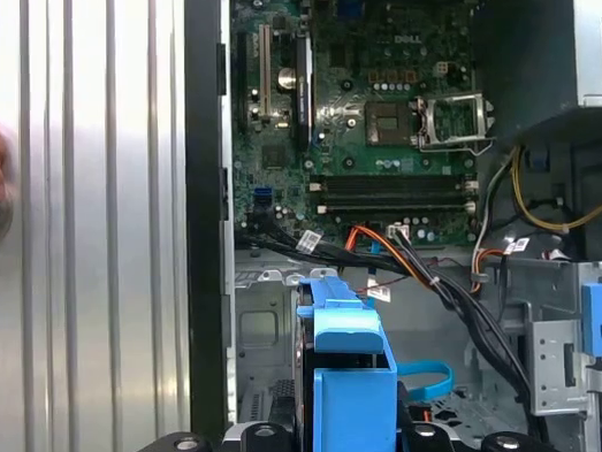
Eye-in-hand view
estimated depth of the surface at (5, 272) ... 16.8in.
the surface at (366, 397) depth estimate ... 4.2in.
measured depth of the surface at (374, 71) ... 17.1in.
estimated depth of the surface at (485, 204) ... 17.3in.
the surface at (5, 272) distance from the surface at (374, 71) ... 15.6in.
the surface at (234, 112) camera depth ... 16.8in.
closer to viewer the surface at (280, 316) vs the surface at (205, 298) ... The surface at (205, 298).
